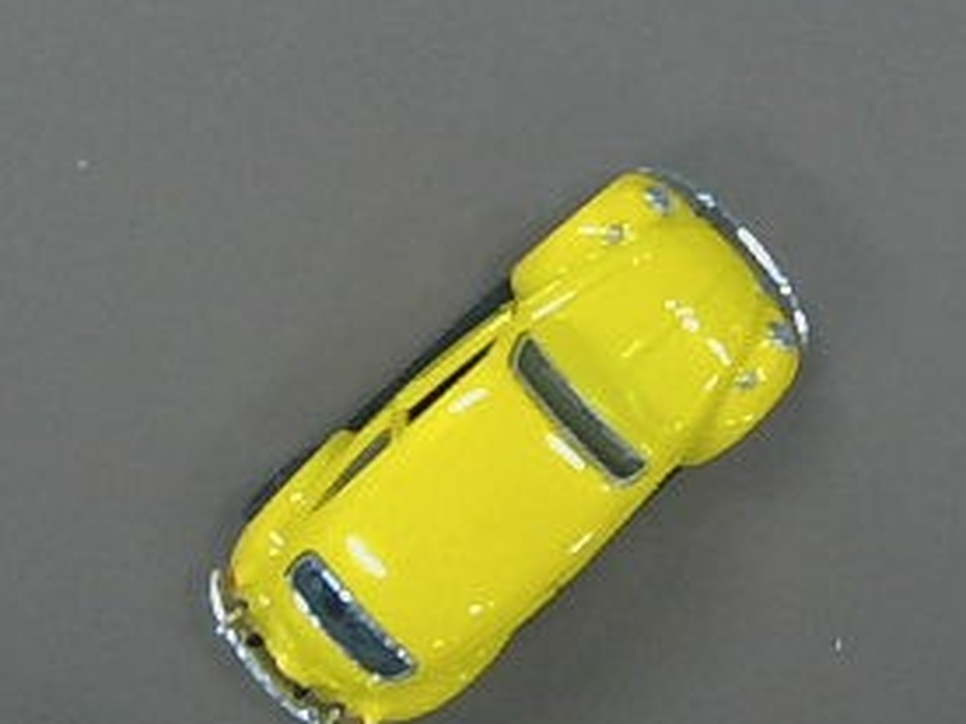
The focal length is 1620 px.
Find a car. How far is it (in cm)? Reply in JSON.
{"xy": [642, 334], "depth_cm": 27.1}
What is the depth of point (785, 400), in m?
0.30
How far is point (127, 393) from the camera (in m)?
0.29
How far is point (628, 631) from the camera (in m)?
0.30
